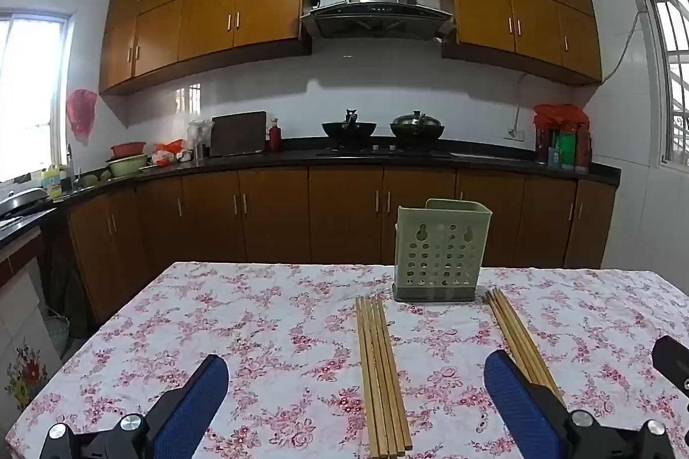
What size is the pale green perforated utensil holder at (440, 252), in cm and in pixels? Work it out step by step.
Actual span ≈ 15.5 cm
Edges: (439, 302), (444, 199)
Span in pixels = √((444 − 439)² + (302 − 199)²) = 103 px
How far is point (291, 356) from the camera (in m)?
0.334
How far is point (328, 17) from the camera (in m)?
1.275
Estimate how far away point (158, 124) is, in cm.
186.8
